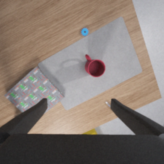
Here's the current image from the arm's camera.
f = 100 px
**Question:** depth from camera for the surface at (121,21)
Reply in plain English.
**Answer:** The range from the camera to the surface at (121,21) is 49.9 centimeters.

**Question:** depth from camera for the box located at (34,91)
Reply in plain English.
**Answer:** The range from the camera to the box located at (34,91) is 49.6 centimeters.

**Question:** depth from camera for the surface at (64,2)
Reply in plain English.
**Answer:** The range from the camera to the surface at (64,2) is 45.0 centimeters.

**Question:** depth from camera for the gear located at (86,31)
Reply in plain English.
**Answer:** The range from the camera to the gear located at (86,31) is 48.1 centimeters.

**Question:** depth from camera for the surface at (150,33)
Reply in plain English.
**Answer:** The range from the camera to the surface at (150,33) is 138.5 centimeters.

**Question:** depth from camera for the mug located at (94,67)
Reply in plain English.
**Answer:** The range from the camera to the mug located at (94,67) is 52.9 centimeters.

